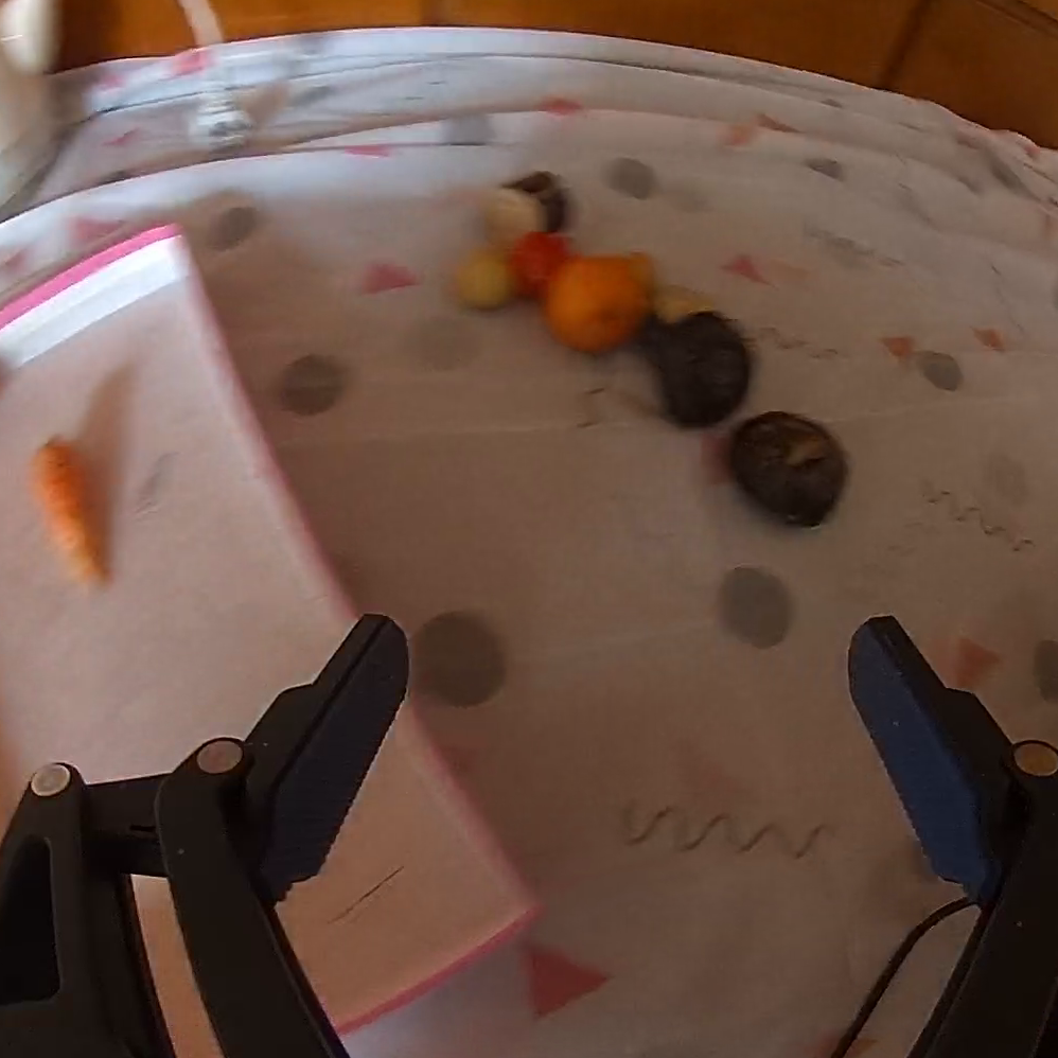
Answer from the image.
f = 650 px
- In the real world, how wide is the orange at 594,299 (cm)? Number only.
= 4.2
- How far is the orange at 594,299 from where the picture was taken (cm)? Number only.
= 25.2
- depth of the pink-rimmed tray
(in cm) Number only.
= 14.9
